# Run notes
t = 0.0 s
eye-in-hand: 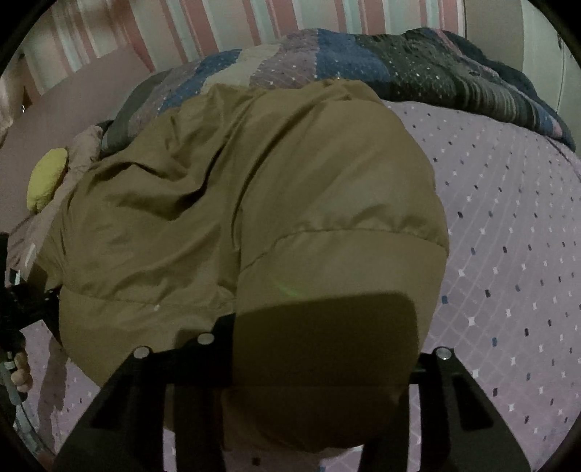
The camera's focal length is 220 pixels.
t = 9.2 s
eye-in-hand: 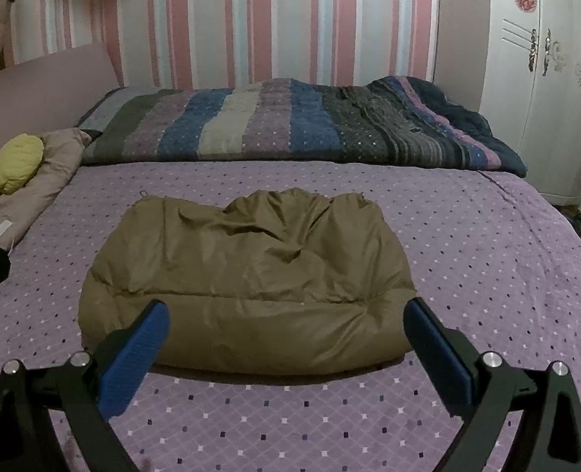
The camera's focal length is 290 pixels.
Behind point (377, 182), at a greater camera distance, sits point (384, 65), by 28.8 inches.
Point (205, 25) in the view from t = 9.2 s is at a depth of 54.8 inches.
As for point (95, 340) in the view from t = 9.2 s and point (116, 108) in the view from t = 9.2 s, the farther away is point (116, 108) in the view from t = 9.2 s.
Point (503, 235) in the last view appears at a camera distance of 24.0 inches.
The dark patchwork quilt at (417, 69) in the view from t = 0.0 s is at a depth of 13.2 inches.
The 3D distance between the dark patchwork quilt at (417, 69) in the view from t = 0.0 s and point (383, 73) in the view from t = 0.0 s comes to 3.8 inches.
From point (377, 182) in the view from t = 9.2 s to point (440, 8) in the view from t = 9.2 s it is 59.2 inches.
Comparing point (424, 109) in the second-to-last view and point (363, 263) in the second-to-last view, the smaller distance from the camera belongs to point (363, 263) in the second-to-last view.
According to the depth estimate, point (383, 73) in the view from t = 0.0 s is 13.8 inches from the camera.
